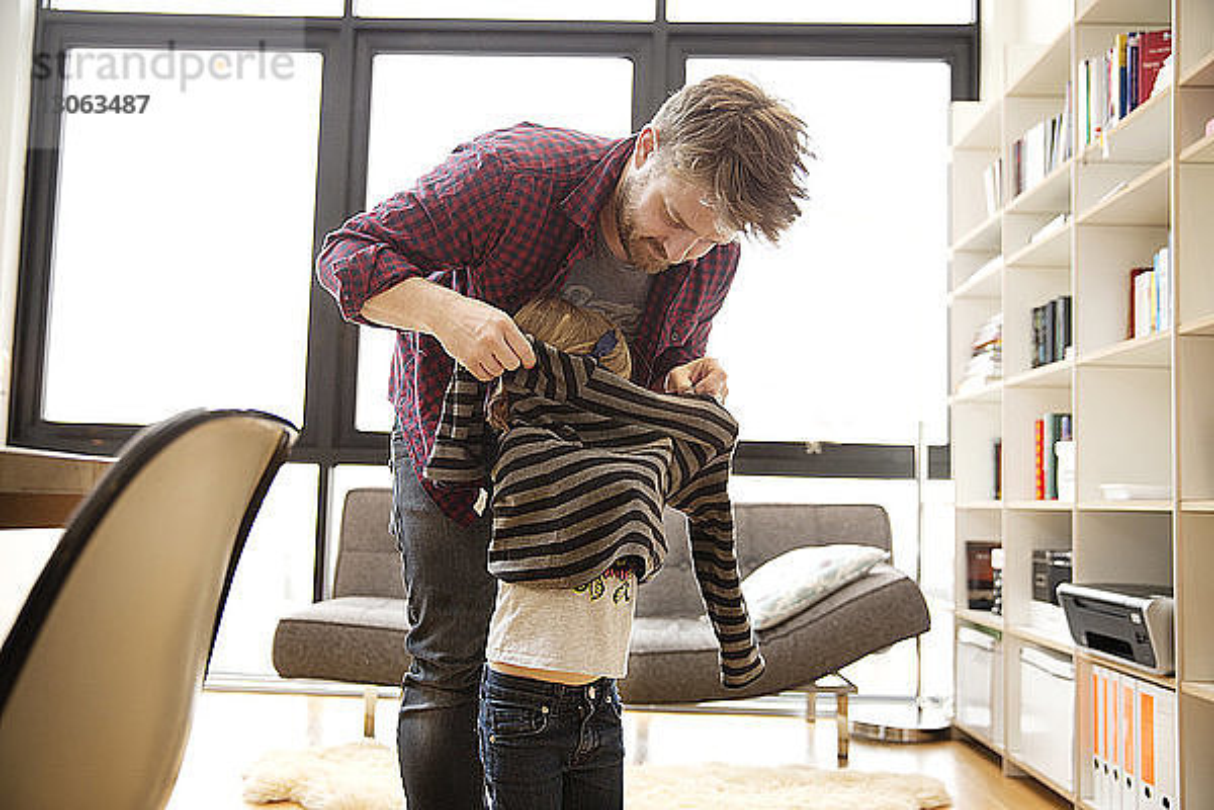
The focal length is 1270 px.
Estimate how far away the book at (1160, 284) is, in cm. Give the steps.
Edges: (1161, 248), (1162, 331)
Physical size ~ 17.4 cm
Apparent size = sqrt((1162 - 1161)**2 + (331 - 248)**2) = 83 px
Depth = focal length * physical size / apparent size = 1270 * 17.4 / 83 = 266.2 cm
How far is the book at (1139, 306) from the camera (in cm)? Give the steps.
Edges: (1140, 266), (1137, 337)
Physical size ~ 16.3 cm
Apparent size = sqrt((1140 - 1137)**2 + (337 - 266)**2) = 71 px
Depth = focal length * physical size / apparent size = 1270 * 16.3 / 71 = 291.6 cm
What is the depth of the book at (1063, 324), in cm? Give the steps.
Edges: (1063, 296), (1063, 359)
Physical size ~ 16.2 cm
Apparent size = 359 - 296 = 63 px
Depth = focal length * physical size / apparent size = 1270 * 16.2 / 63 = 326.6 cm
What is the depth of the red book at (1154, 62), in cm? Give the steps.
Edges: (1149, 31), (1146, 100)
Physical size ~ 14.9 cm
Apparent size = sqrt((1149 - 1146)**2 + (100 - 31)**2) = 69 px
Depth = focal length * physical size / apparent size = 1270 * 14.9 / 69 = 274.2 cm
